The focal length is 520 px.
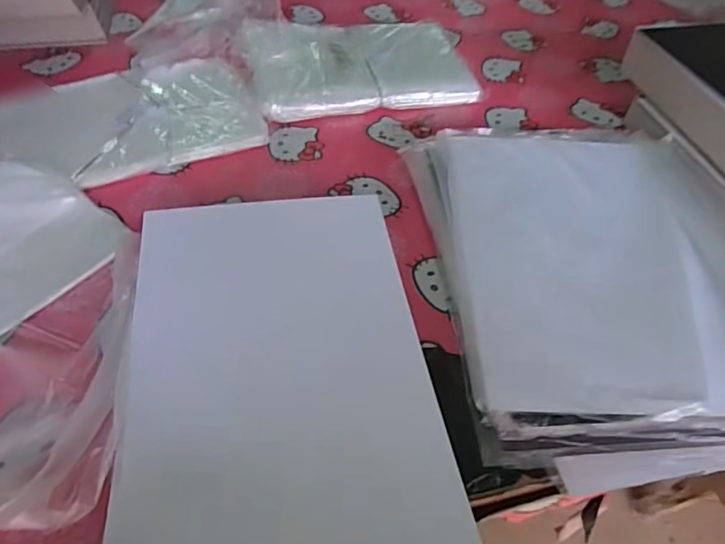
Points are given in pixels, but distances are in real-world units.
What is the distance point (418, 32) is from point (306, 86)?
0.252 m

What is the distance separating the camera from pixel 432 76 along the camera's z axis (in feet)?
2.586

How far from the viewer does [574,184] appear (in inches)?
24.44

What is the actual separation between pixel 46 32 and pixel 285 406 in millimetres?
770

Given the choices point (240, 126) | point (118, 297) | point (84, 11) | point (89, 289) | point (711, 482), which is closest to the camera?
point (118, 297)

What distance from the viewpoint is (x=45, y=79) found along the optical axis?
0.796 metres

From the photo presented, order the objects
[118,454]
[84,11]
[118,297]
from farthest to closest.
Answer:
[84,11]
[118,297]
[118,454]

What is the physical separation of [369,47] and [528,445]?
64.6 cm

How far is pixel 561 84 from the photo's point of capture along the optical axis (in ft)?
2.840

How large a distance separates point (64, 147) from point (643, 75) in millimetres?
783

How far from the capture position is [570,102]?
0.829 m

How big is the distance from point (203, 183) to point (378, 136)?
251mm

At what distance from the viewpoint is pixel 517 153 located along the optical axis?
0.657 meters

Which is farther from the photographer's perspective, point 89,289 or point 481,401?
point 89,289

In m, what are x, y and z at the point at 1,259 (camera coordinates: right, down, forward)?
(-0.381, -0.013, 0.549)

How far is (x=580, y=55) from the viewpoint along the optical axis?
3.098ft

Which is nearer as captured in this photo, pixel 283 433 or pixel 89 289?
pixel 283 433

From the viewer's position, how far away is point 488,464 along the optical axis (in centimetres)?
43.1

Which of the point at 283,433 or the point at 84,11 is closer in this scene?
the point at 283,433

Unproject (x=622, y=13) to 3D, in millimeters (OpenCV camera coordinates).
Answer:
(531, -529, 1066)

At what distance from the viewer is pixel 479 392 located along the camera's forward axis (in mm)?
439

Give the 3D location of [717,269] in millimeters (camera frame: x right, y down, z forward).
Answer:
(366, -2, 539)

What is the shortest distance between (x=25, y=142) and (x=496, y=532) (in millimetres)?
1172
